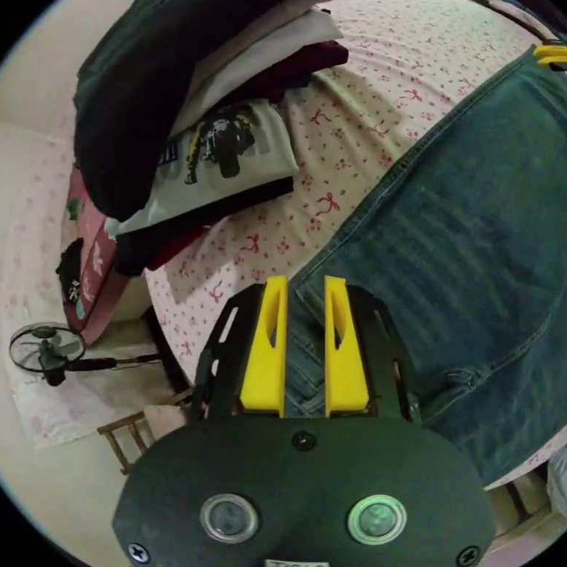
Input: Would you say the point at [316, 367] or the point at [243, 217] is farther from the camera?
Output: point at [243, 217]
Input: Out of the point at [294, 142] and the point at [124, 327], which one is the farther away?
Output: point at [124, 327]
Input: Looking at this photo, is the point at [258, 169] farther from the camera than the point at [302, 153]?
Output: No.
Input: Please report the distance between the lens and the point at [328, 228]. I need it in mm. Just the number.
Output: 265
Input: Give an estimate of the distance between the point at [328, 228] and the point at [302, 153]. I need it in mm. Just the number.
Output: 133
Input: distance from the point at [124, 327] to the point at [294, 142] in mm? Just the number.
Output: 1789
